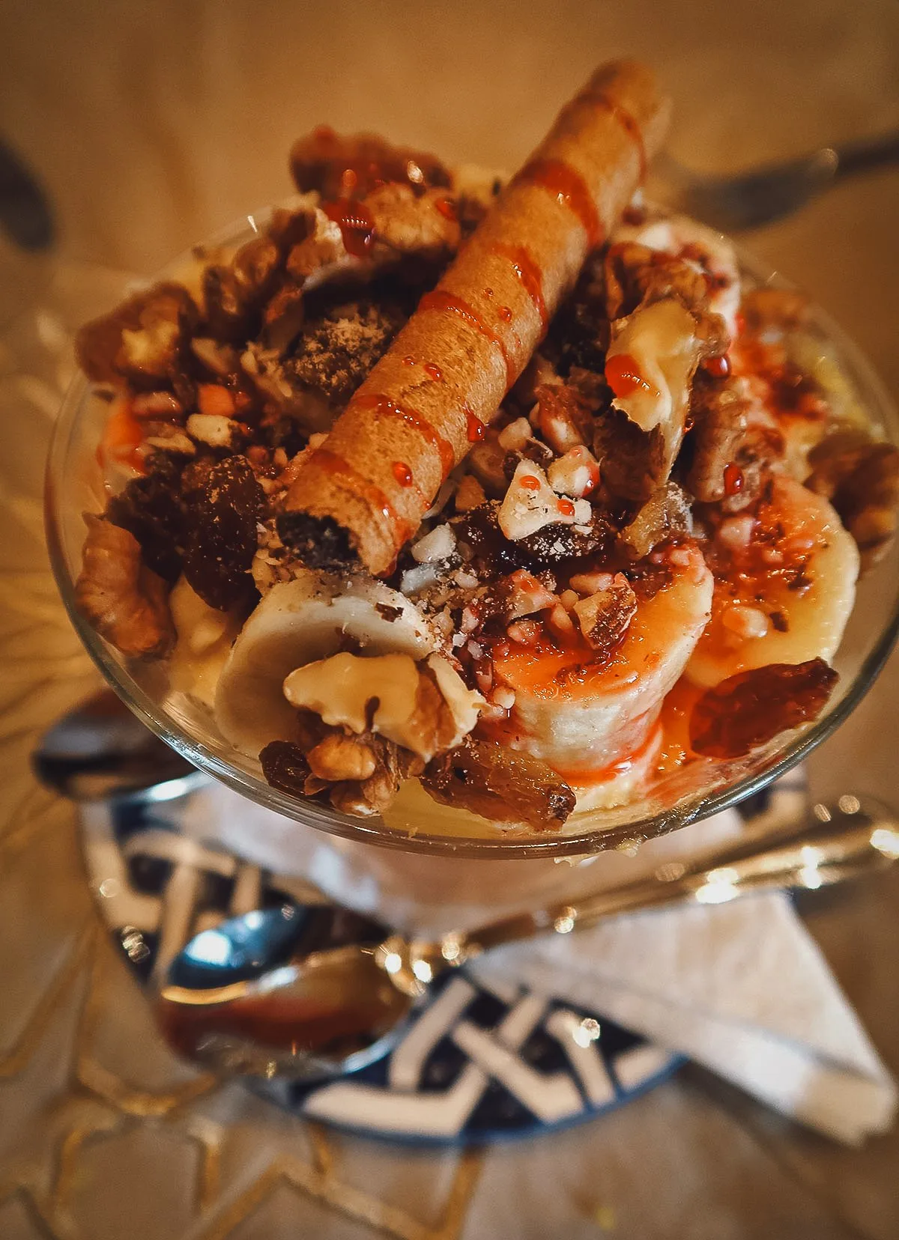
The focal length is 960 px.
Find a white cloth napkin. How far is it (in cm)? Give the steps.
Pixel: (637, 961)
Endpoints: (191, 803), (895, 1090)
Span in the image = sqrt((895 - 191)^2 + (1090 - 803)^2) = 760 px
Actual span ≈ 13.0 cm
Depth = focal length * actual span / span in the image = 960 * 13.0 / 760 = 16.4 cm
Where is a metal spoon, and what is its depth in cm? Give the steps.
Pixel: (380, 975)
Endpoints: (162, 1024), (897, 826)
Span in the image = sqrt((897 - 162)^2 + (1024 - 826)^2) = 761 px
Actual span ≈ 13.4 cm
Depth = focal length * actual span / span in the image = 960 * 13.4 / 761 = 16.9 cm
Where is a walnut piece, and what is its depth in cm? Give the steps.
Pixel: (341, 764)
Endpoints: (259, 759), (419, 774)
Span in the image = sqrt((419 - 259)^2 + (774 - 759)^2) = 161 px
Actual span ≈ 1.9 cm
Depth = focal length * actual span / span in the image = 960 * 1.9 / 161 = 11.3 cm
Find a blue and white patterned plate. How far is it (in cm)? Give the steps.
Pixel: (444, 1035)
Endpoints: (87, 862), (618, 1105)
Span in the image = sqrt((618 - 87)^2 + (1105 - 862)^2) = 584 px
Actual span ≈ 10.0 cm
Depth = focal length * actual span / span in the image = 960 * 10.0 / 584 = 16.4 cm
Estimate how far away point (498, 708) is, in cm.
12.0
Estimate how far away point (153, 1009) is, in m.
0.169
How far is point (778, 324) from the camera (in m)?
0.168
